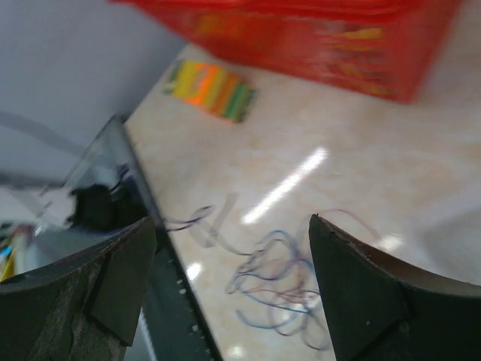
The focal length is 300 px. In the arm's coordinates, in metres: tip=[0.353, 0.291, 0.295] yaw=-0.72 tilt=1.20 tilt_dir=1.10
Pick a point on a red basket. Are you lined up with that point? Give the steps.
Red basket: pixel (370, 47)
Where the gripper would land if lowered straight down: (352, 245)
Gap right in the picture ≈ 0.064 m
Gap up in the picture ≈ 0.161 m
Picture right, in the arm's axes = (cos(yaw), sin(yaw)) = (cos(-0.72), sin(-0.72)) = (0.752, -0.659)
Picture up, in the arm's axes = (-sin(yaw), cos(yaw)) = (0.659, 0.752)
Move = gap right × picture right + gap up × picture up = 0.064 × (0.752, -0.659) + 0.161 × (0.659, 0.752) = (0.154, 0.079) m
Target = tip + move = (0.353, 0.291) + (0.154, 0.079) = (0.507, 0.370) m
Length of the move = √(0.154² + 0.079²) = 0.173 m
Lined up (within 0.02 m)? 0.173 ≥ 0.02, so no
